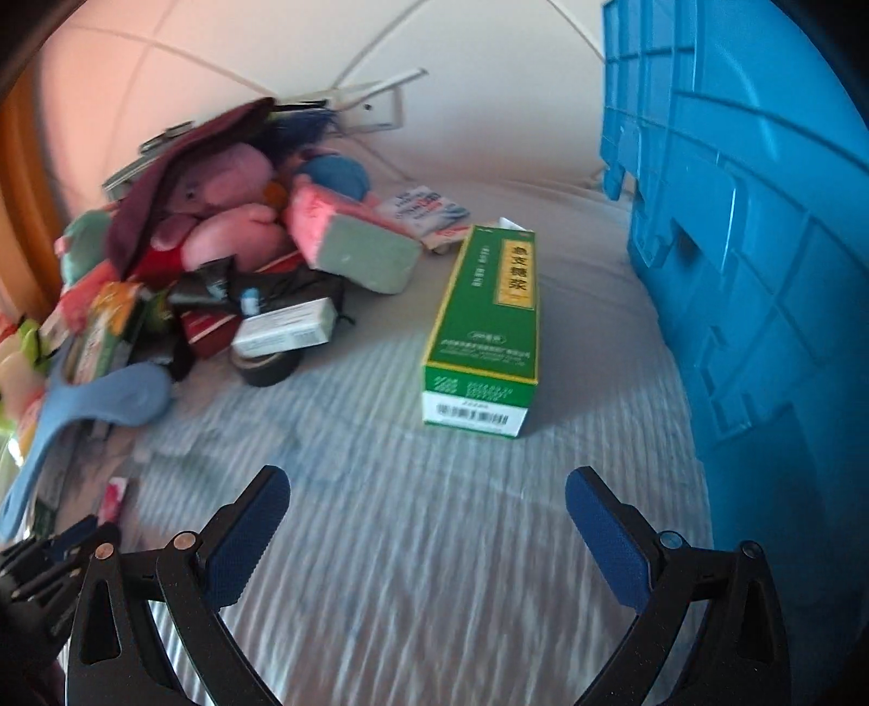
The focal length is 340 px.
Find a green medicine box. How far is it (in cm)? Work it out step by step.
Pixel: (485, 325)
Edges: (437, 316), (538, 333)
Size in the image = √((538 − 437)² + (333 − 316)²) = 102 px
Real size ≈ 5.2 cm
Distance from the camera = focal length × real size ÷ size in the image = 340 × 5.2 ÷ 102 = 17.3 cm
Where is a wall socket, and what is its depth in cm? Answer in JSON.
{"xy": [379, 106], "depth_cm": 38.5}
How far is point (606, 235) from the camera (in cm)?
33.4
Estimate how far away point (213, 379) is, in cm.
22.0
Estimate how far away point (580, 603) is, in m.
0.117
